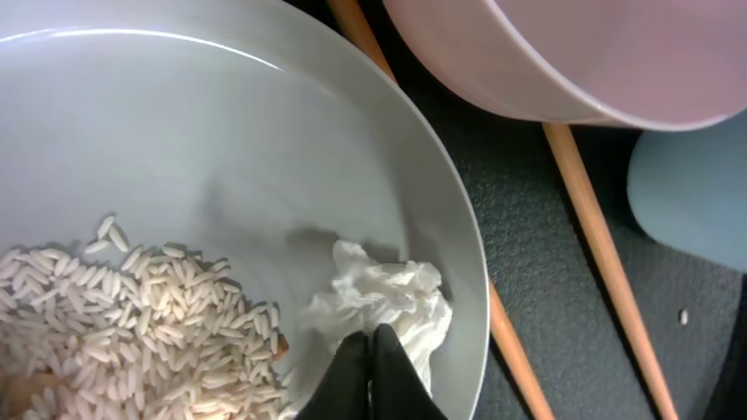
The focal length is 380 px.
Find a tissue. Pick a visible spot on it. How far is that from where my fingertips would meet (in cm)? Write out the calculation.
Where the fingertips would meet: at (370, 345), depth ≈ 9.5 cm
Tissue: at (385, 296), depth ≈ 11.4 cm
Ahead = object depth − fingertip depth = 11.4 − 9.5 = 1.9 cm
Right of the fingertips ≈ 0.4 cm
Down from the fingertips ≈ -0.8 cm
Distance = √(ahead² + right² + down²) = √(1.9² + 0.4² + (-0.8)²) = 2.1 cm
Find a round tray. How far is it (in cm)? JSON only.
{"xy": [438, 204], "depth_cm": 11.5}
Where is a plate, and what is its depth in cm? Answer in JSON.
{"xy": [234, 152], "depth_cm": 10.9}
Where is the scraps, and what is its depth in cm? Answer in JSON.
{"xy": [128, 321], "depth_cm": 10.4}
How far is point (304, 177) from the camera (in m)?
0.12
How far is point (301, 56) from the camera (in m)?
0.10
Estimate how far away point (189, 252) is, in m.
0.11
